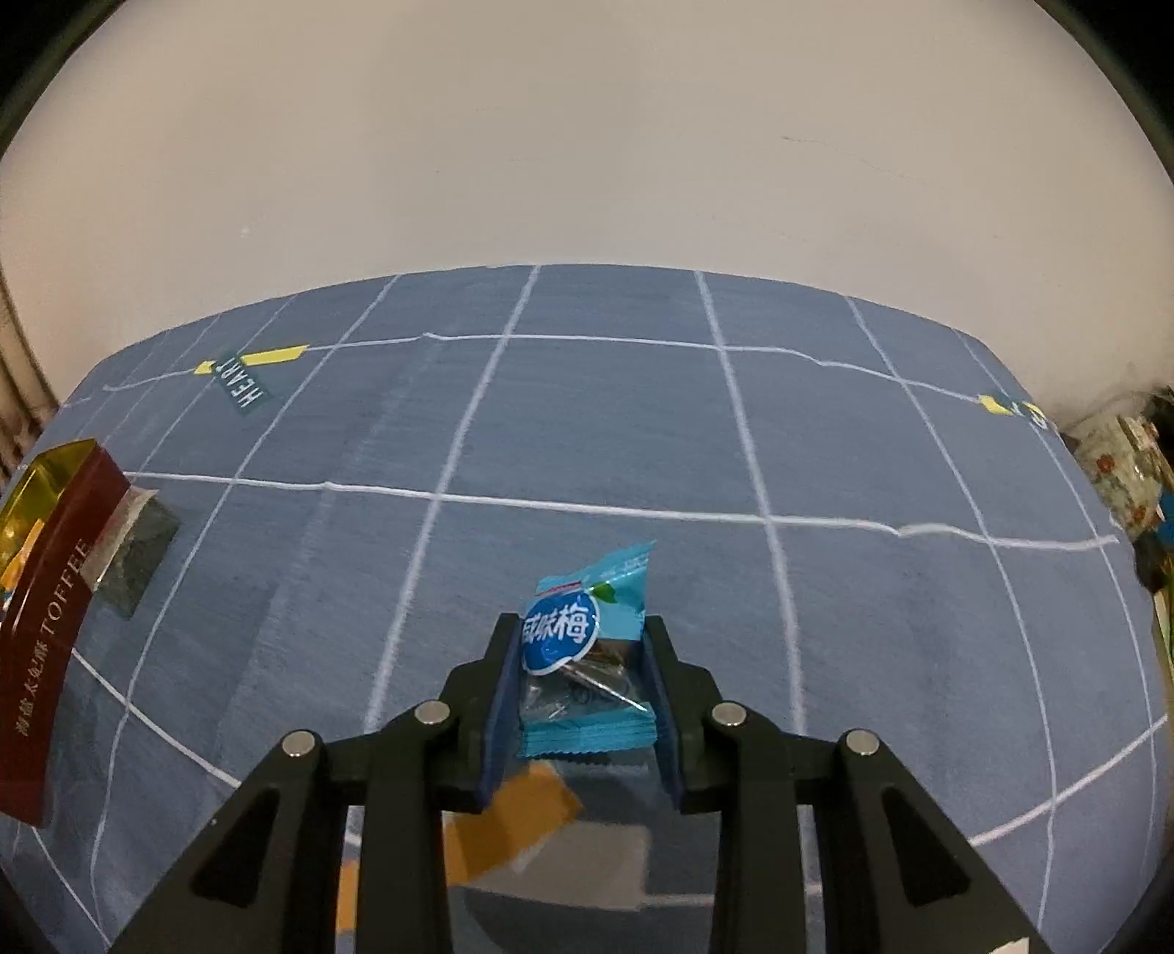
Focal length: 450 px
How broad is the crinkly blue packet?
2.8 cm
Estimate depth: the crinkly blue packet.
9.9 cm
